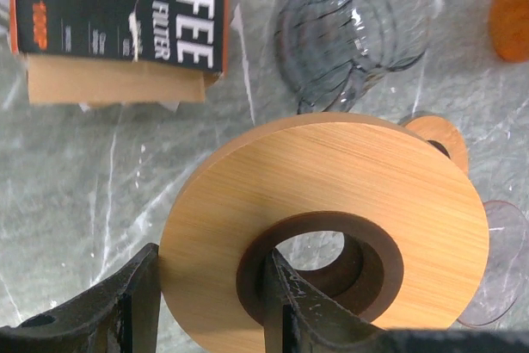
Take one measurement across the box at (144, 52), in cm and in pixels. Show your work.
Actual size ≈ 13.6 cm
Opposite edges: (15, 52), (226, 52)
Size in pixels = 226 - 15 = 211 px
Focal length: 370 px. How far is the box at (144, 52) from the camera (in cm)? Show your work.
Distance from the camera = focal length * actual size / size in pixels = 370 * 13.6 / 211 = 23.8 cm
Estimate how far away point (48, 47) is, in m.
0.223
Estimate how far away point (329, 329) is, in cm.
7.1
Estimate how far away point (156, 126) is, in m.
0.306
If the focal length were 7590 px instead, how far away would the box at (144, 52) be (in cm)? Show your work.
Distance from the camera = focal length * actual size / size in pixels = 7590 * 13.6 / 211 = 489.2 cm
